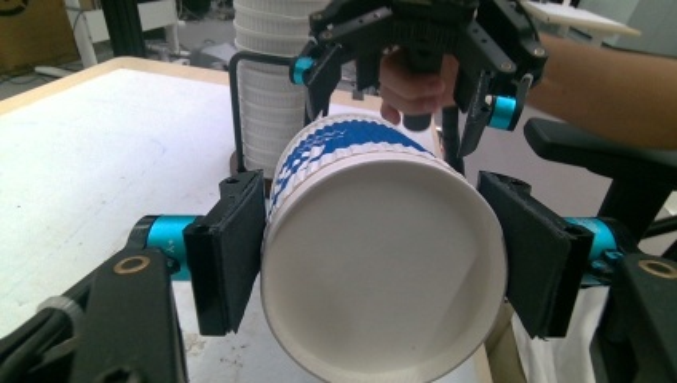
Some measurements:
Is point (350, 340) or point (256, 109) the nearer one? point (350, 340)
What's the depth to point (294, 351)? 3.3 in
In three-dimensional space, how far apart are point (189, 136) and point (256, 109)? 6.0 in
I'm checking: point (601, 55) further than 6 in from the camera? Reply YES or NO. YES
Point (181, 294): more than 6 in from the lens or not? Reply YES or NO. YES
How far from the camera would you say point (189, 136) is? 16.0 in
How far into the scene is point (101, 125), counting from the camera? 15.9 in
